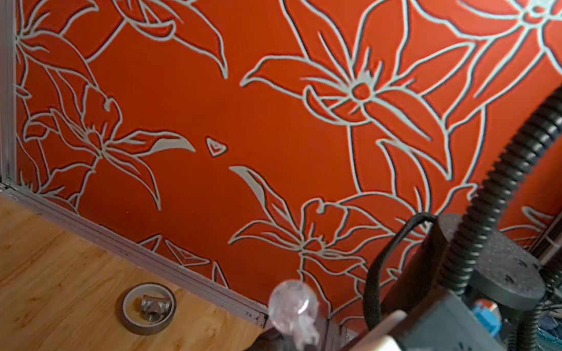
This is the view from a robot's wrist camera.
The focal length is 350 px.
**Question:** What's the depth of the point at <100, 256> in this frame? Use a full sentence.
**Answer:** The distance between the lens and the point at <100, 256> is 68.6 centimeters.

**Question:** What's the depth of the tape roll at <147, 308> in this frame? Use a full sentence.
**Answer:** The distance between the lens and the tape roll at <147, 308> is 62.0 centimeters.

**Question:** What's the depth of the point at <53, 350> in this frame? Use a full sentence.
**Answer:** The distance between the lens and the point at <53, 350> is 53.4 centimeters.

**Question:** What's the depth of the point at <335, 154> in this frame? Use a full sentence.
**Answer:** The distance between the lens and the point at <335, 154> is 59.5 centimeters.

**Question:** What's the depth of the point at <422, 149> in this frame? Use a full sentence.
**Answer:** The distance between the lens and the point at <422, 149> is 55.2 centimeters.

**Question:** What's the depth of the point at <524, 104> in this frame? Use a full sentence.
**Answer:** The distance between the lens and the point at <524, 104> is 48.8 centimeters.

